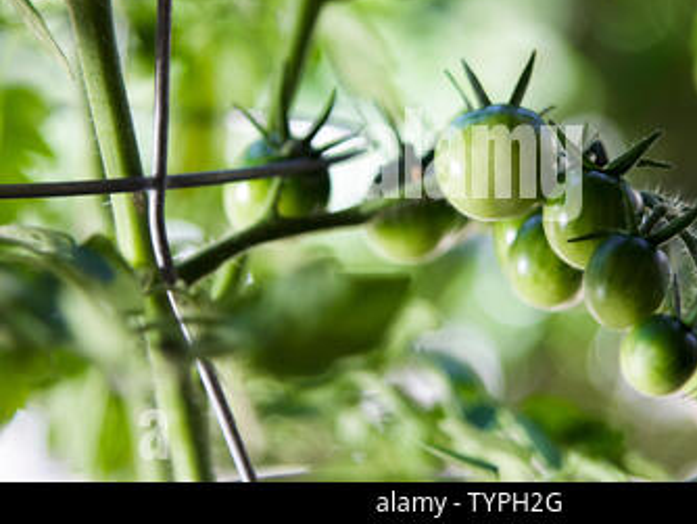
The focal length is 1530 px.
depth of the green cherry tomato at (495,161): 340 mm.
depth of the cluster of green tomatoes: 350 mm.
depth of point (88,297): 264 mm.
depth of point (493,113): 338 mm.
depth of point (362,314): 266 mm.
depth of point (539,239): 365 mm.
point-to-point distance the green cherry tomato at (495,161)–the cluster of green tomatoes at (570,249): 28 mm.
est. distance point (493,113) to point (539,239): 41 mm.
